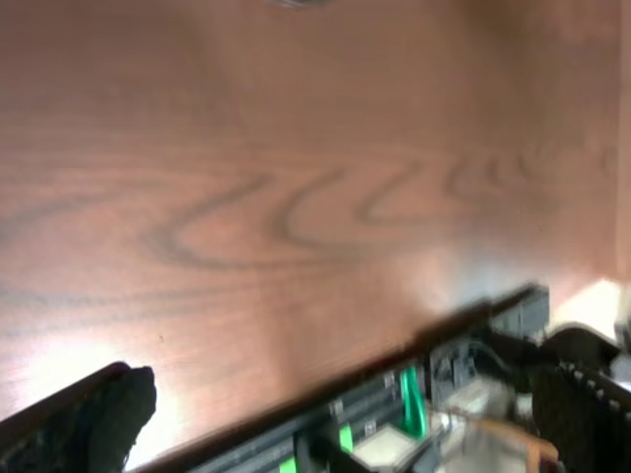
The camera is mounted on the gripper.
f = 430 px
Which one is more in the foreground, the surface at (24, 312) or the surface at (412, 46)?
surface at (24, 312)
Find the depth of the surface at (46, 390). Use meters.
0.275
How far into the scene is the surface at (251, 47), counting from the camera? Use meters.
0.337
